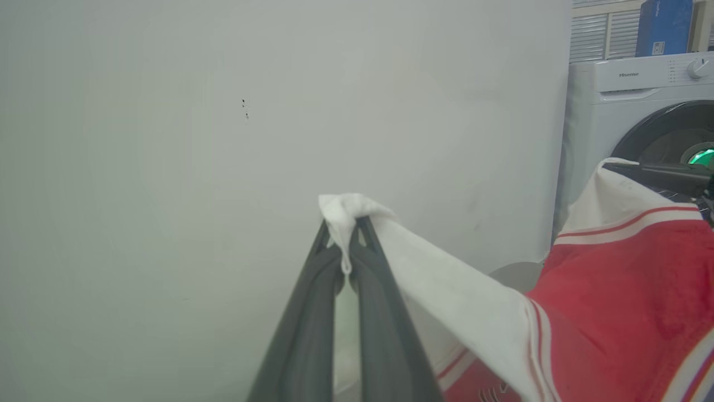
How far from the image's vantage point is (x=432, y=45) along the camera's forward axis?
0.665 metres

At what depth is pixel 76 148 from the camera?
41.3cm

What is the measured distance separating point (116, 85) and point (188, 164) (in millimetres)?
163

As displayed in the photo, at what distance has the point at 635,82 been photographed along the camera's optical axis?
0.656 meters

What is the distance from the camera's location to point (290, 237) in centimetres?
59.4

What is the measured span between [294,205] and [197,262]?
21.6cm

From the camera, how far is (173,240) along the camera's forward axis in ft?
1.632

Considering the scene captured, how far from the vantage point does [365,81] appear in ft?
1.992

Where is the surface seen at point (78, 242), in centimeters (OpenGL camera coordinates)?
(-47.1, -8.6, -43.5)

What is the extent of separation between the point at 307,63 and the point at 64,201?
0.484 meters

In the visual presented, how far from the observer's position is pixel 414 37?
641 mm

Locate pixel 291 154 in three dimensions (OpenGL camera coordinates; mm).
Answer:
(-137, 78, -565)

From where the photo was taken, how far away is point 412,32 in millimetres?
636

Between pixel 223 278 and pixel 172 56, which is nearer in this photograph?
pixel 172 56

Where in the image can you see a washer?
(630, 111)

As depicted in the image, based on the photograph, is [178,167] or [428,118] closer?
[178,167]

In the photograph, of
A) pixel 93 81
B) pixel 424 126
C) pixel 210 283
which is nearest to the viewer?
pixel 93 81

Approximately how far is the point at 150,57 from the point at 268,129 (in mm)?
219
